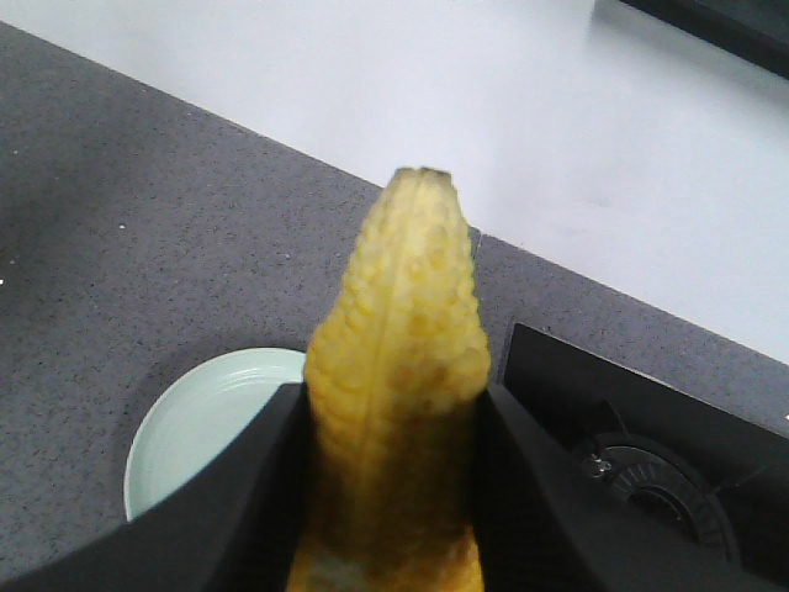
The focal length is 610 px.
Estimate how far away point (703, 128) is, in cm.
51.3
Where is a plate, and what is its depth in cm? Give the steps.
Location: (210, 406)
Edge pixels: (123, 482), (275, 348)
Size in the image = sqrt((275 - 123)^2 + (482 - 348)^2) = 203 px
Actual size ≈ 14.3 cm
Depth = focal length * actual size / size in the image = 610 * 14.3 / 203 = 43.0 cm
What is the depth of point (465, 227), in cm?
11.3
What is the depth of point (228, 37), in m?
0.590
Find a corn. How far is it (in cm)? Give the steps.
Location: (398, 358)
Edge pixels: (306, 378), (485, 384)
Size in the image = sqrt((485 - 306)^2 + (384 - 378)^2) = 179 px
Actual size ≈ 3.2 cm
Depth = focal length * actual size / size in the image = 610 * 3.2 / 179 = 10.9 cm
